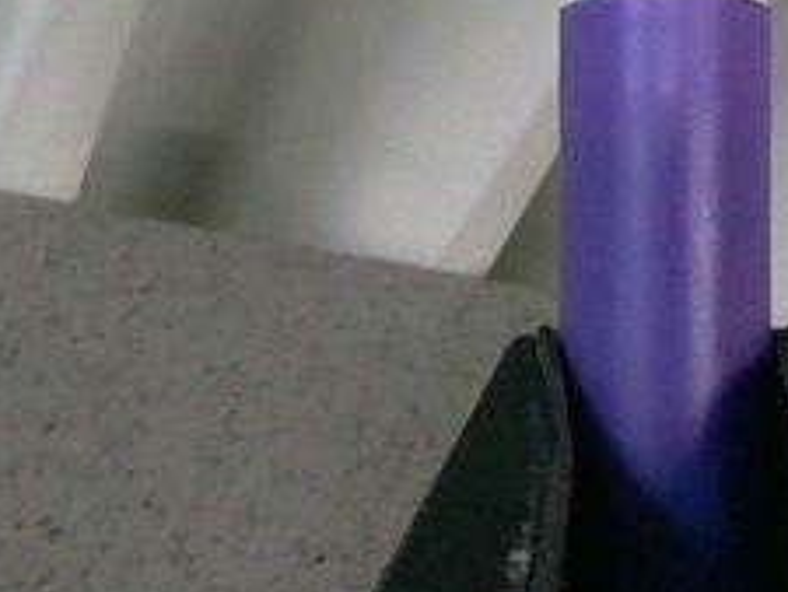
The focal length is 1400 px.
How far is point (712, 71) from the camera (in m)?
0.10
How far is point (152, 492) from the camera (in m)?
0.33
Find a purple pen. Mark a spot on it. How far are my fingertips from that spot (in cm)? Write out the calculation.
Where the fingertips would meet: pixel (647, 392), depth ≈ 10.2 cm
Purple pen: pixel (670, 33), depth ≈ 9.5 cm
Forward = object depth - fingertip depth = 9.5 - 10.2 = -0.7 cm
Right of the fingertips ≈ 0.1 cm
Down from the fingertips ≈ -2.6 cm
Total distance = √(forward² + right² + down²) = √((-0.7)² + 0.1² + (-2.6)²) = 2.7 cm
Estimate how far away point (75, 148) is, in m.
0.38
